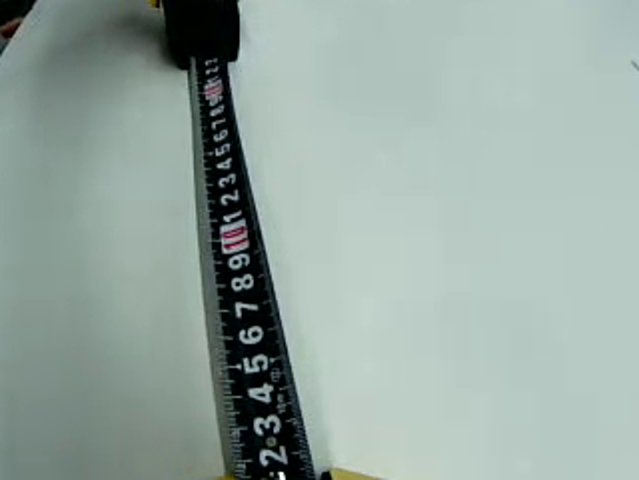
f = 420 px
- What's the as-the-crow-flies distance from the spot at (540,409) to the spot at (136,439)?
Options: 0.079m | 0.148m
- 0.148m
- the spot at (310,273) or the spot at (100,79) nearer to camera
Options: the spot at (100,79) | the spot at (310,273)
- the spot at (310,273)
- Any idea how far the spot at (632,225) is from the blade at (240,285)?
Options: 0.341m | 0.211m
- 0.211m
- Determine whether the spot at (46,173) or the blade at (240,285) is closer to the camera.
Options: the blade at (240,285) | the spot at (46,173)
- the blade at (240,285)
